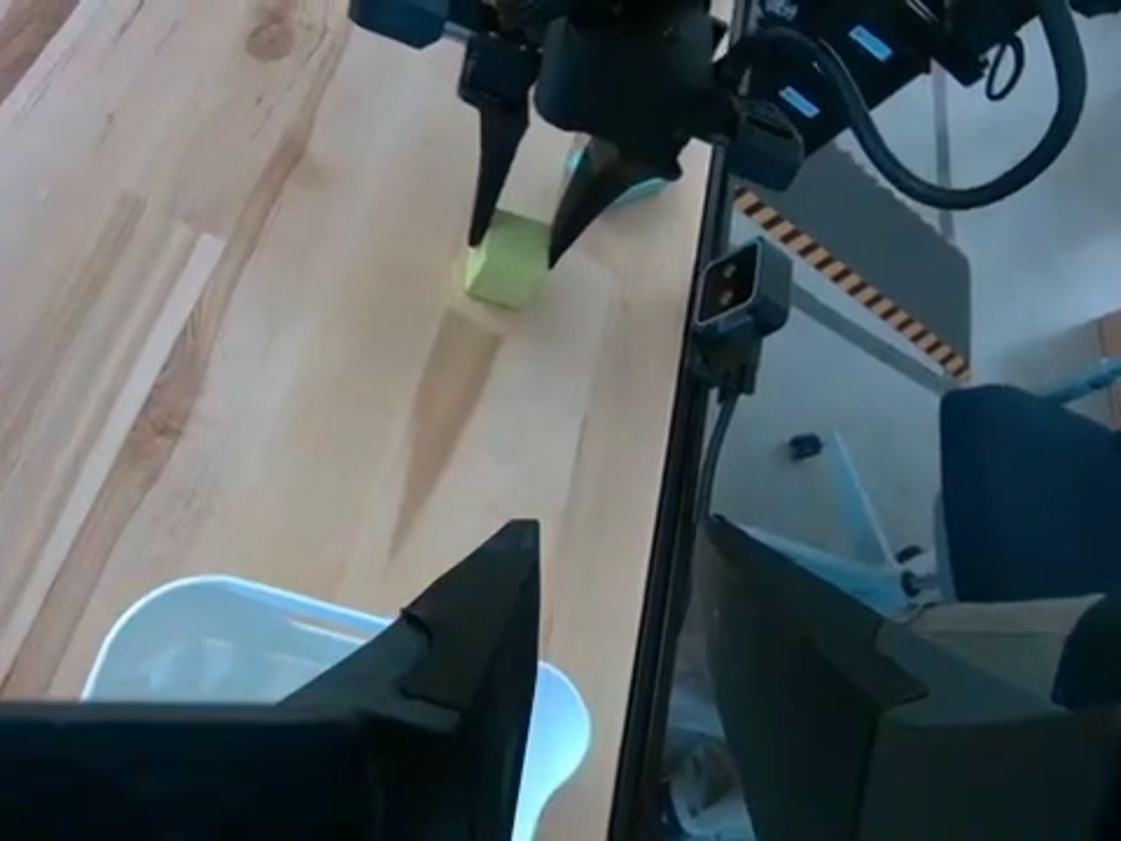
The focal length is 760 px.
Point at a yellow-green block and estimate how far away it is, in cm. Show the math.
Location: (500, 281)
Edges: (495, 302), (523, 217)
Span in pixels = sqrt((523 - 495)^2 + (302 - 217)^2) = 89 px
True span ≈ 4.2 cm
Distance from the camera = focal length * true span / span in pixels = 760 * 4.2 / 89 = 35.9 cm
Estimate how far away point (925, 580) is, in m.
1.514
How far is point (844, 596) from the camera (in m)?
0.081
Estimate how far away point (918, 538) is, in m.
1.898
